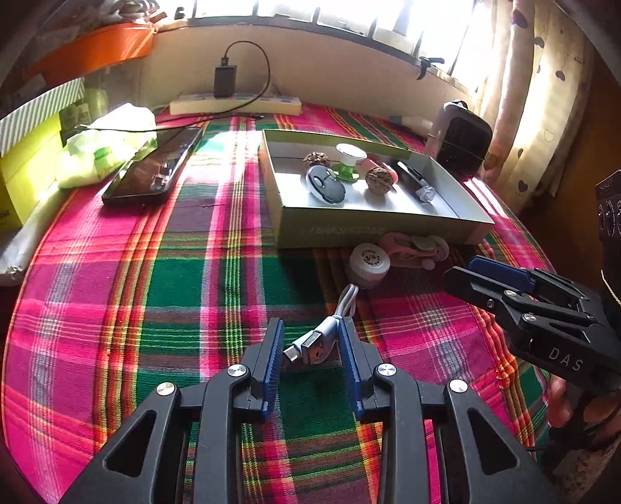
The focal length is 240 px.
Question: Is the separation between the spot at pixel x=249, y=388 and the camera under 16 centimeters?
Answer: yes

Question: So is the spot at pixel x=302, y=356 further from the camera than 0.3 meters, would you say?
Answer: no

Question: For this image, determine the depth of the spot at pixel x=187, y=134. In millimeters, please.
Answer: It's about 245 millimeters away.

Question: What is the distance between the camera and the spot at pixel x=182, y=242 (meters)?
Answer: Depth: 0.154 meters.

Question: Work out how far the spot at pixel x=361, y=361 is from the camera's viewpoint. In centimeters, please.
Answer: It's about 8.3 centimeters away.

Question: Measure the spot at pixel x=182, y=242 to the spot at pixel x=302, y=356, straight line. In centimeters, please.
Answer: Straight line: 11.3 centimeters.

